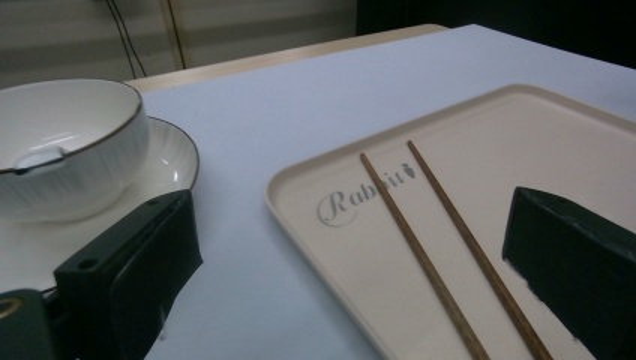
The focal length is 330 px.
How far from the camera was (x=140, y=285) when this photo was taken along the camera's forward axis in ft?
0.210

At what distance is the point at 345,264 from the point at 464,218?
0.099 metres

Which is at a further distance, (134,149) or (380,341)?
(134,149)

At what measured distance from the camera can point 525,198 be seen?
84 millimetres

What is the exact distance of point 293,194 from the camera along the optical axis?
0.253 metres

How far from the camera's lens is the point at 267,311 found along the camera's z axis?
182 mm

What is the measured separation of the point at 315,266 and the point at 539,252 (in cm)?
13.2

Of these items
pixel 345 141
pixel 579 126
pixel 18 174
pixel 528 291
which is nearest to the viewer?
pixel 18 174

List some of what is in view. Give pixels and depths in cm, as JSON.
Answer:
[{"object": "chopsticks", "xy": [420, 248], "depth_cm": 21.2}]

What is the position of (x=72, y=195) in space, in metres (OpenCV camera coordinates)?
(-0.137, 0.009, 0.180)

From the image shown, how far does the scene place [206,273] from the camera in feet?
0.653

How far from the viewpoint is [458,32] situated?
0.618 metres

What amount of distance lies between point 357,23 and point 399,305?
5.634ft

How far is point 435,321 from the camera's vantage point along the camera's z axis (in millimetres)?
179

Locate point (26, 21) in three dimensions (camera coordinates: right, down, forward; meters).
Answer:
(-0.967, -0.526, 1.075)

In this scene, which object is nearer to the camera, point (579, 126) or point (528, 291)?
point (528, 291)

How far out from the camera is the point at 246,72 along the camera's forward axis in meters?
0.436

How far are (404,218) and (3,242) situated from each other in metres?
0.263
